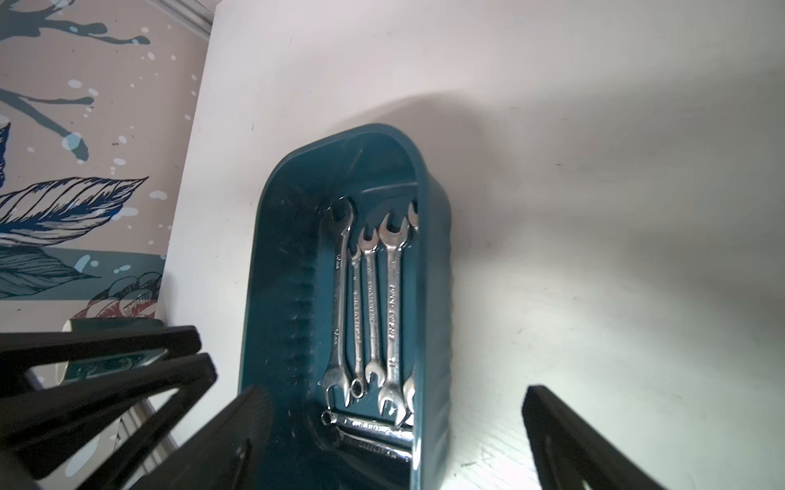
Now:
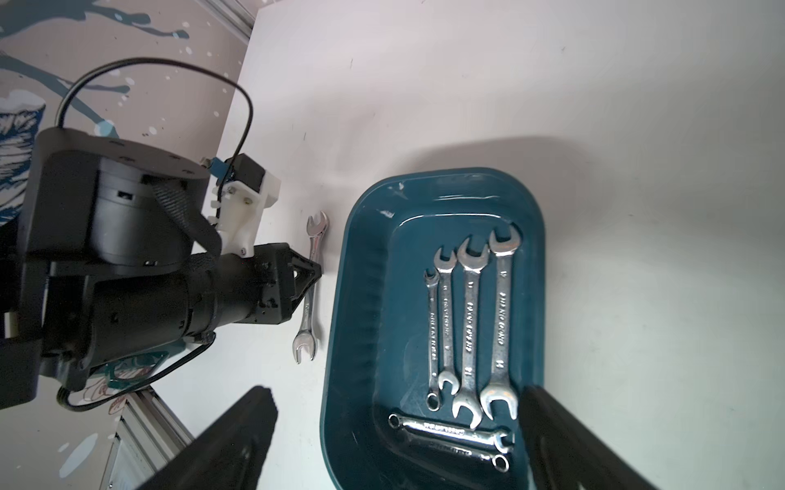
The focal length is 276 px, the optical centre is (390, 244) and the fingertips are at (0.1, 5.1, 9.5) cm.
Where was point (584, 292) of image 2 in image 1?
[506, 262]
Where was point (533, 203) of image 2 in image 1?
[421, 160]
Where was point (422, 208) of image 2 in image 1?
[349, 184]
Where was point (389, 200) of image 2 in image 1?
[304, 177]
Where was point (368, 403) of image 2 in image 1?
[301, 400]
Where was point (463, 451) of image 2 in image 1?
[389, 451]
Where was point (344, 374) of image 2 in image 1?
[268, 370]
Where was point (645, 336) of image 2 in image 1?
[574, 310]
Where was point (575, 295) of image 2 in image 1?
[500, 267]
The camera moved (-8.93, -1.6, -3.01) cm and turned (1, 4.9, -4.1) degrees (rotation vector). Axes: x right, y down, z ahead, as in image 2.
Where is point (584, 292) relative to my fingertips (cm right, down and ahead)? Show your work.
In image 1: (506, 262)
Lens distortion: small
Corrected for the turn = (506, 262) rotated by (-1, -4.9, 4.1) degrees = (478, 273)
Shift in x = 478 - 584 = -106 px
Pixels from centre = 478 - 390 = 88 px
Depth = (focal length * move right - pixels from centre * move ahead) / shift = (276 * (-8.93) - 88 * (-3.01)) / (-106) = (-2464.68 - (-264.88)) / (-106) = -2199.8 / (-106) = 20.8 cm
Right of the camera ~ 14.6 cm
Down from the camera ~ 3.4 cm
From the fingertips = (right, down, depth) - fingertips = (14.6, 3.4, 20.8) - (0.1, 5.1, 9.5) = (14.5, -1.7, 11.3) cm
If I closed now, would that point be between the fingertips? no
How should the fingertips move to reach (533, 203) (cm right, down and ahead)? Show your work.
In image 1: (421, 160)
Lens distortion: small
Corrected for the turn = (421, 160) rotated by (-1, -4.9, 4.1) degrees = (403, 167)
Shift in x = 403 - 533 = -130 px
Pixels from centre = 403 - 390 = 13 px
Depth = (focal length * move right - pixels from centre * move ahead) / shift = (276 * (-8.93) - 13 * (-3.01)) / (-130) = (-2464.68 - (-39.13)) / (-130) = -2425.55 / (-130) = 18.7 cm
Right of the camera ~ 9.8 cm
Down from the camera ~ -2.6 cm
From the fingertips = (right, down, depth) - fingertips = (9.8, -2.6, 18.7) - (0.1, 5.1, 9.5) = (9.7, -7.7, 9.2) cm
If I closed now, would that point be between the fingertips? no
